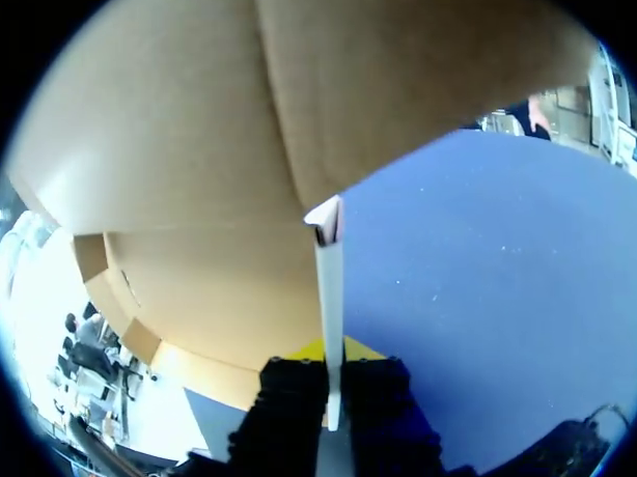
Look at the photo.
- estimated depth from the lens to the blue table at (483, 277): 14.6 cm
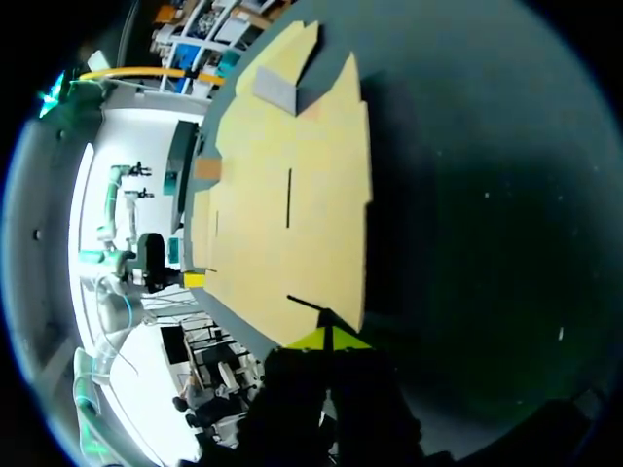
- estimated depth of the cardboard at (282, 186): 14.5 cm
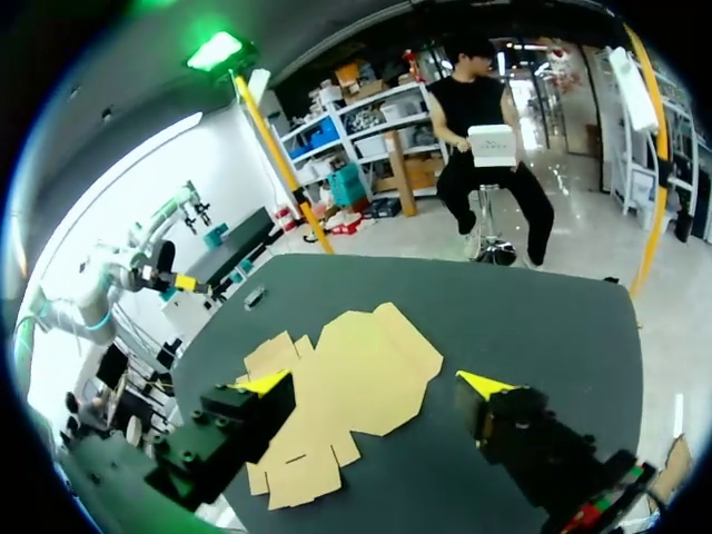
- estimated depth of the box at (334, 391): 36.2 cm
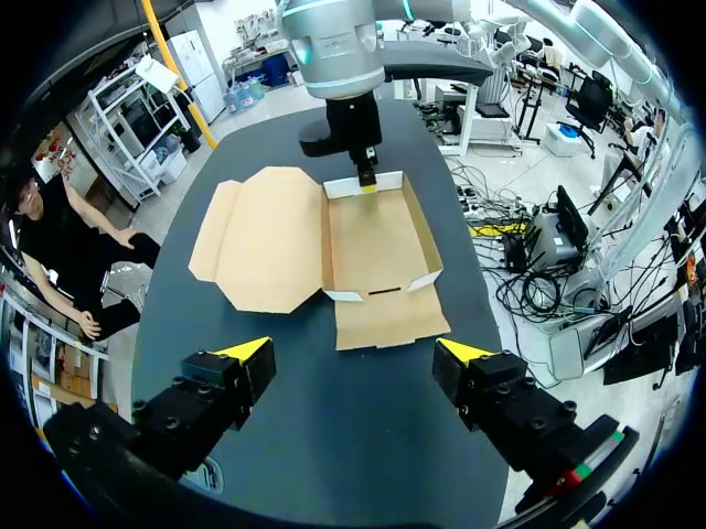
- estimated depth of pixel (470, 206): 124.0 cm
